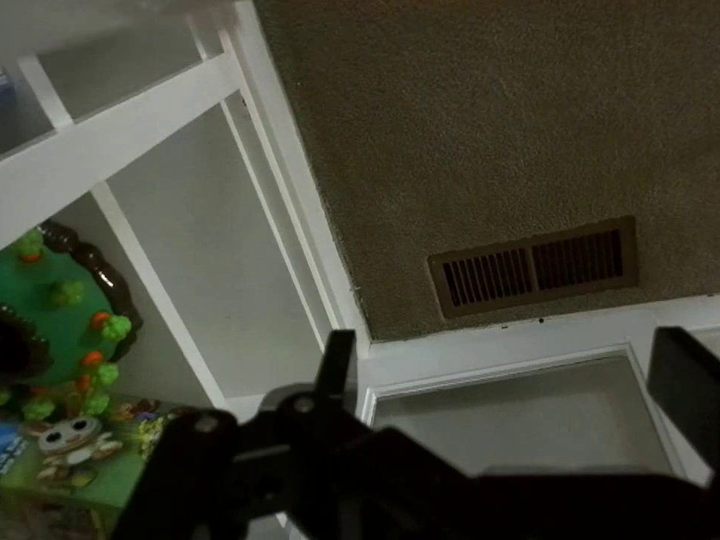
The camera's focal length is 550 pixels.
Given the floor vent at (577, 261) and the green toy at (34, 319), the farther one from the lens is the floor vent.
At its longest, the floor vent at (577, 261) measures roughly 331 millimeters.
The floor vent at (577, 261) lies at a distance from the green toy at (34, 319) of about 742 millimeters.
